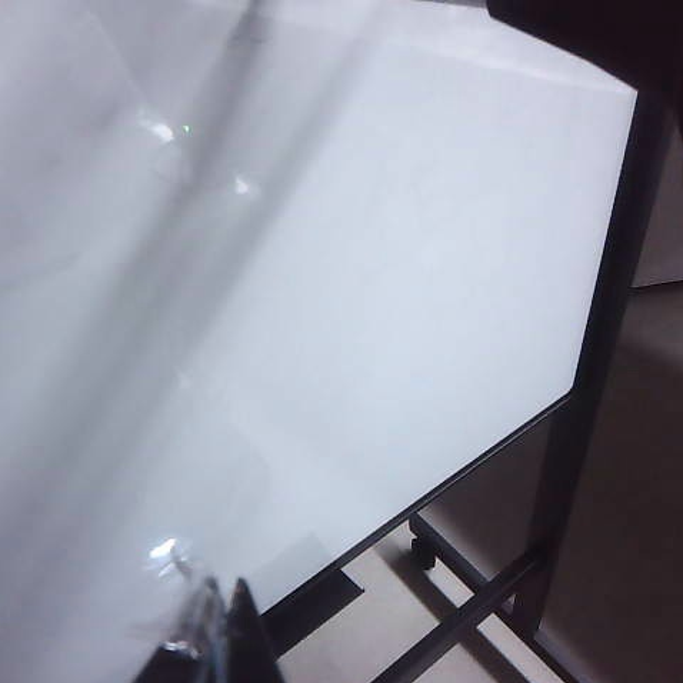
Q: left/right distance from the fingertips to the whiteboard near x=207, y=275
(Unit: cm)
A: 3.2 to the left
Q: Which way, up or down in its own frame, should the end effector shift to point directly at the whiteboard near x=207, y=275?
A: down
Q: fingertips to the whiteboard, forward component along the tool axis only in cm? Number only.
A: 24.0
